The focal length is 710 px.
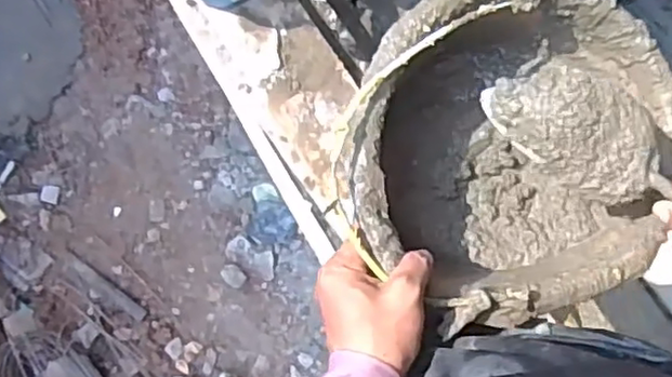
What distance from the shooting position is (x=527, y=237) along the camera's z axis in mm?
635

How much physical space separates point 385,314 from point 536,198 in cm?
23.6

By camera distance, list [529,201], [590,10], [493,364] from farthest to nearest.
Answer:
1. [529,201]
2. [590,10]
3. [493,364]

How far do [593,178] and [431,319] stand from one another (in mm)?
164

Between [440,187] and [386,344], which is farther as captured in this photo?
[440,187]

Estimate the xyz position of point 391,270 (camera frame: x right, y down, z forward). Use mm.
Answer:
(40, 59, 516)

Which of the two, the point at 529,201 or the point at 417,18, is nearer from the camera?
the point at 417,18

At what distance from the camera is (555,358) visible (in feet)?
1.483

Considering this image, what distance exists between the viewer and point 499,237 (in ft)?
2.085

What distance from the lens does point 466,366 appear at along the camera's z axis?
0.467 metres

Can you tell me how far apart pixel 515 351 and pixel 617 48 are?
0.297m

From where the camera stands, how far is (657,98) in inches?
24.04

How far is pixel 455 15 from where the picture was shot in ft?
1.802

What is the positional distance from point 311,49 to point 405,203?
33.12 inches

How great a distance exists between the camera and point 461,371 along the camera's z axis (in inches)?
18.37

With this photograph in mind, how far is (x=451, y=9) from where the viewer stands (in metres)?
0.548

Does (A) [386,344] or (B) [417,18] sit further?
(B) [417,18]

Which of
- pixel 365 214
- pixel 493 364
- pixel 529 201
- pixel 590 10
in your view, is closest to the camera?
pixel 493 364

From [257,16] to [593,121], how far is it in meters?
0.995

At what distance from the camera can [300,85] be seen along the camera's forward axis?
1430 millimetres

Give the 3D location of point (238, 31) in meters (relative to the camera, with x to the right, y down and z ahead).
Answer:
(-0.196, -0.316, 1.411)

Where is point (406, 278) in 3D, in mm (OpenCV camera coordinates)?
(49, 62, 495)

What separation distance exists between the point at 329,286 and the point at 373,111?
0.134 m
